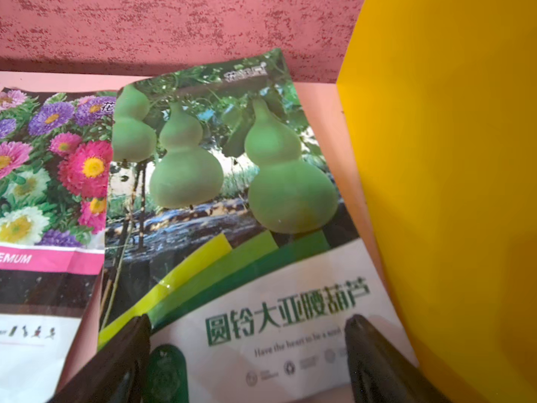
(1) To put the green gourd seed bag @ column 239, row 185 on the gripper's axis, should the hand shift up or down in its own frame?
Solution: Shift up.
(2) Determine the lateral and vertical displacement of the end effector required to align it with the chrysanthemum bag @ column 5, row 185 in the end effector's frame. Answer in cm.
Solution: The gripper should go 12.8 centimeters left and 2.9 centimeters up.
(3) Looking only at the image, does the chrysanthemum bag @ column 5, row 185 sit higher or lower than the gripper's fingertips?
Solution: The chrysanthemum bag @ column 5, row 185 is higher in the image.
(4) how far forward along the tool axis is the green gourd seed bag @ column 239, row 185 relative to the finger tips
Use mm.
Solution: 54 millimeters along the approach axis.
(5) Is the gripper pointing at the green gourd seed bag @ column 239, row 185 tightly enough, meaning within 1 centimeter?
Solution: No.
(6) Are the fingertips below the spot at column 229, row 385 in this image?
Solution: No.
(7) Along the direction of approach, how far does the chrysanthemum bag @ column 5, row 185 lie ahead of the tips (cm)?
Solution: 5.7 centimeters from the fingertips.
